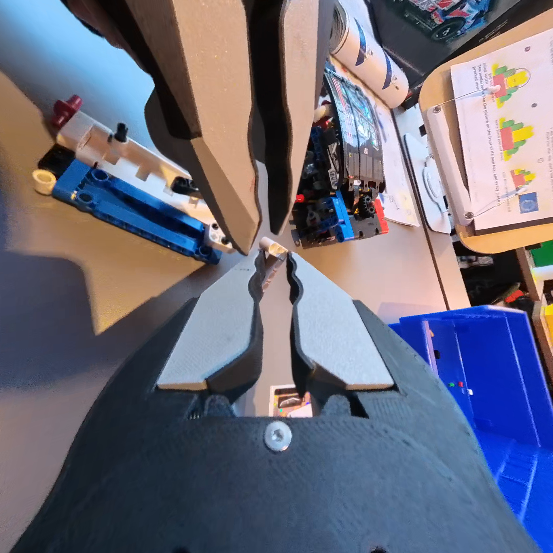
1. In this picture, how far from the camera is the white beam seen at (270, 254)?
From the look of it, the white beam seen at (270, 254) is 136 millimetres from the camera.
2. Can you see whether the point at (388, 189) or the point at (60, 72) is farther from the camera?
Checking the point at (388, 189) against the point at (60, 72), the farther from the camera turns out to be the point at (388, 189).
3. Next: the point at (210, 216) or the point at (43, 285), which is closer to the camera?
Between the point at (210, 216) and the point at (43, 285), the one more in the foreground is the point at (43, 285).
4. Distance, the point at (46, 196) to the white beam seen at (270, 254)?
In the real scene, the point at (46, 196) and the white beam seen at (270, 254) are separated by 117 millimetres, point to point.
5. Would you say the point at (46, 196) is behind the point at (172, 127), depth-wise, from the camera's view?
yep
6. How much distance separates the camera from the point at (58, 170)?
Relative to the camera, the point at (58, 170) sits at a depth of 117 millimetres.
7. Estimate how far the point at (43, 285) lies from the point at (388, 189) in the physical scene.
Measured point to point, the point at (388, 189) and the point at (43, 285) are 429 millimetres apart.
